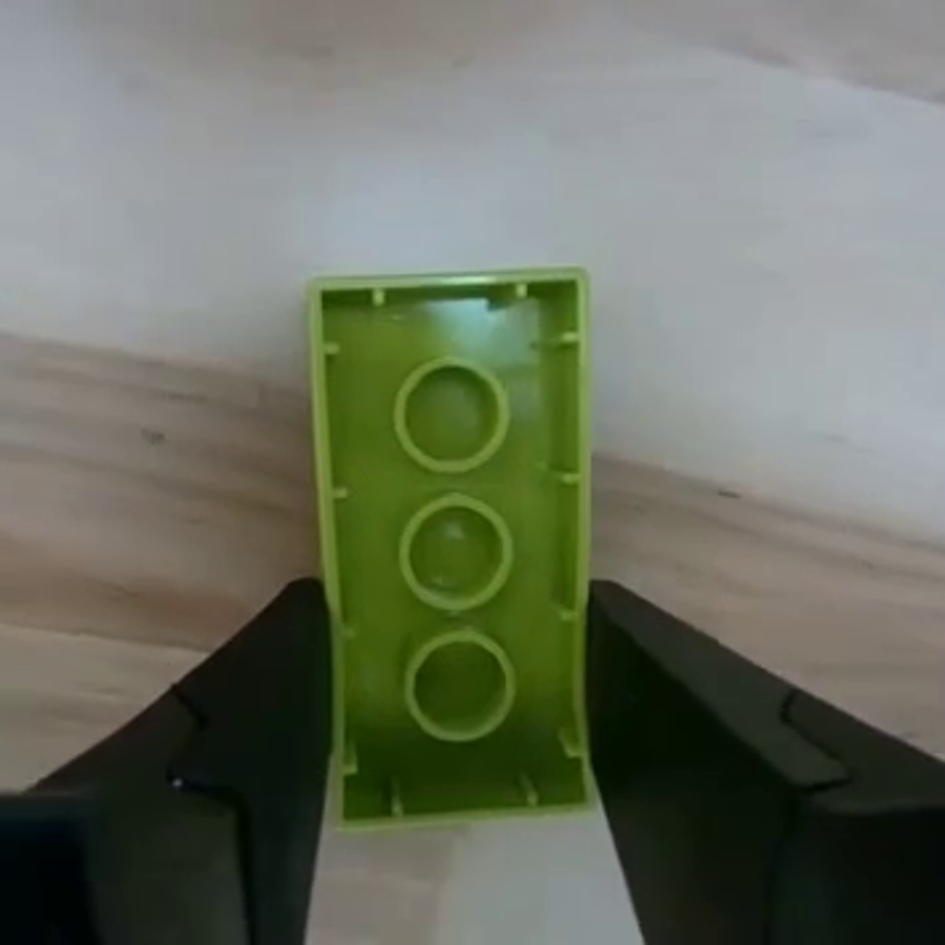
(1) From this photo, how wide is the lime green brick in centimeters?
Solution: ~3.0cm
(2) How long would the lime green brick be if I held it up to a ruler in centimeters?
Solution: ~6.1cm
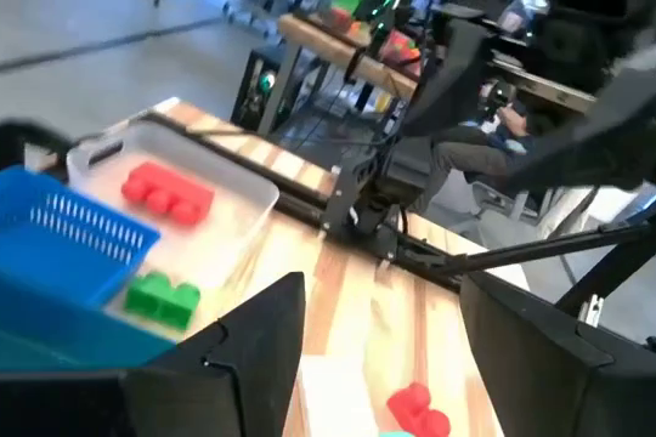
(3) From this photo, how wide is the red brick @ 167,193 in centimeters?
Solution: ~6.4cm
(4) How long would the green brick @ 162,298 be if I held it up to a ruler in centimeters?
Solution: ~6.4cm
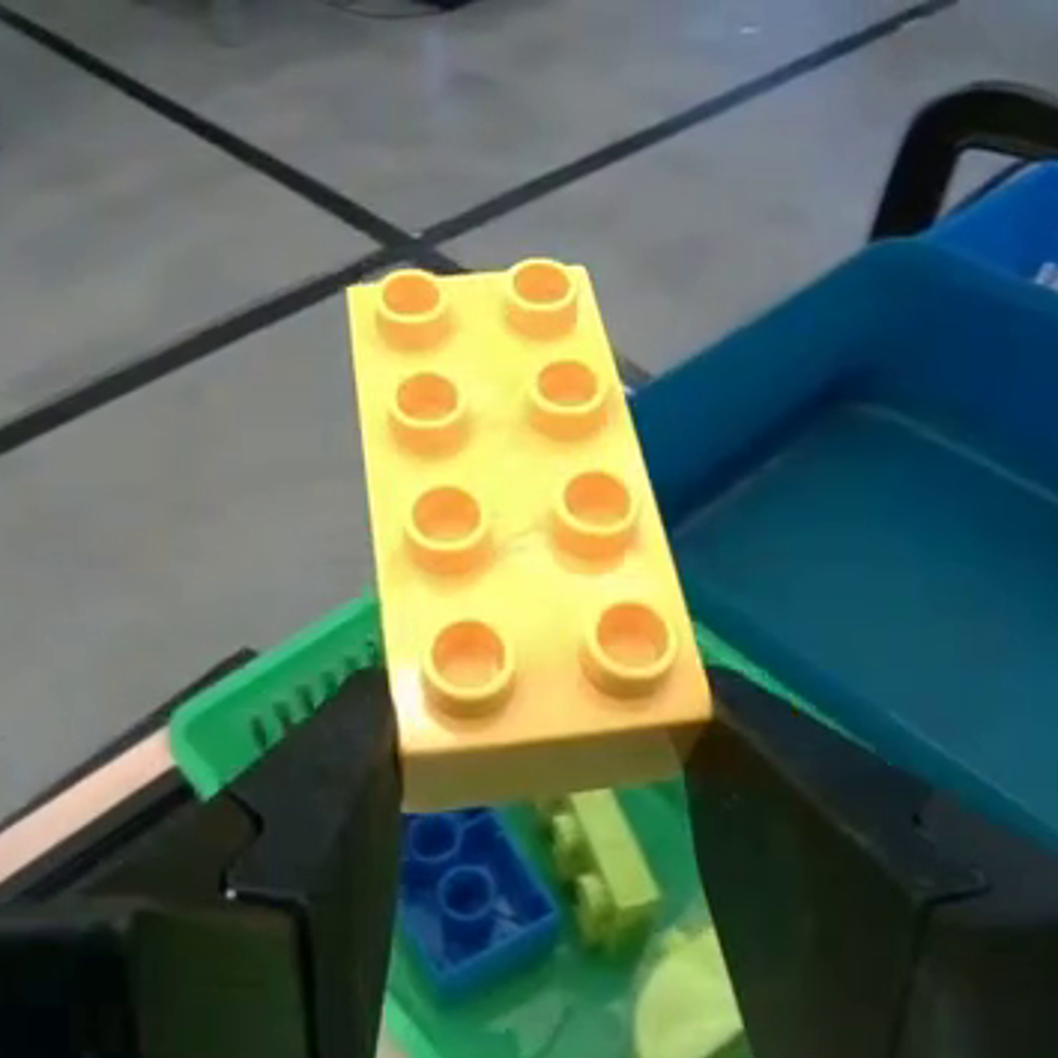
(5) From this photo, how wide is the yellow brick @ 518,491 in centimeters?
Solution: ~3.1cm
